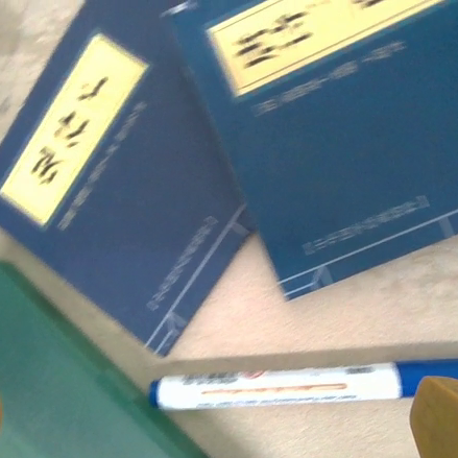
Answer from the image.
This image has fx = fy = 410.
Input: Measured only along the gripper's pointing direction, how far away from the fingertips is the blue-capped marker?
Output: 5.3 cm.
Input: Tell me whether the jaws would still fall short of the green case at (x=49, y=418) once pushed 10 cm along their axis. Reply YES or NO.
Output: NO.
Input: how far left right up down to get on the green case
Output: Left: 6.8 cm; down: 7.5 cm.
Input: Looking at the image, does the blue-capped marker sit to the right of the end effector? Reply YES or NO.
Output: YES.
